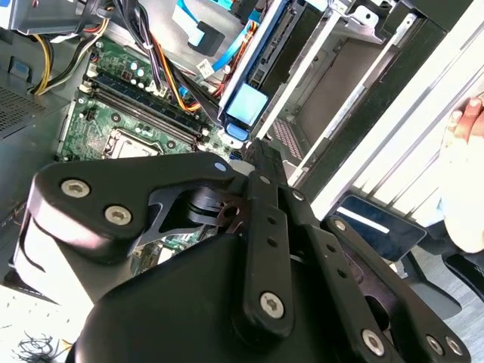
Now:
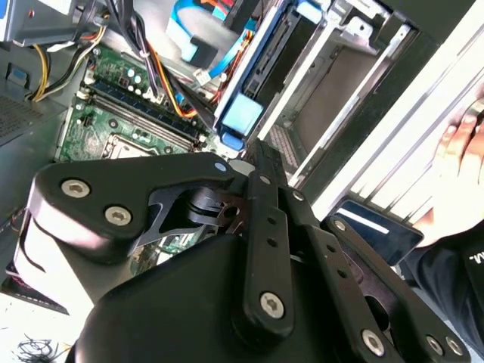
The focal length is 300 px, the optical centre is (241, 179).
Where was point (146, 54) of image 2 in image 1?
[149, 46]
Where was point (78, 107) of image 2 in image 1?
[80, 100]
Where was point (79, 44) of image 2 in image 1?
[81, 36]
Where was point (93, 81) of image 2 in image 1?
[96, 74]
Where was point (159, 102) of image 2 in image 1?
[162, 95]
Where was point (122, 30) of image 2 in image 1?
[126, 22]
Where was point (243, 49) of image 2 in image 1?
[247, 41]
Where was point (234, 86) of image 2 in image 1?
[237, 78]
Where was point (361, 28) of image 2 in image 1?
[368, 16]
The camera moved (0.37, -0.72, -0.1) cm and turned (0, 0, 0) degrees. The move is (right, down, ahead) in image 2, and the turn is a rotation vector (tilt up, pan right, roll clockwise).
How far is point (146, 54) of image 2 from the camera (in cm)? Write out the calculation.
In image 1: (149, 46)
Lens distortion: small
Corrected for the turn = (149, 46) rotated by (0, 0, 0) degrees = (149, 46)
Disparity in y = 46 − 54 = -8 px, too small to triangulate
Depth ≈ 28.3 cm
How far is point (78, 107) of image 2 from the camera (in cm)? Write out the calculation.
In image 1: (80, 100)
Lens distortion: small
Corrected for the turn = (80, 100) rotated by (0, 0, 0) degrees = (80, 100)
Disparity in y = 100 − 107 = -7 px, too small to triangulate
Depth ≈ 36.4 cm
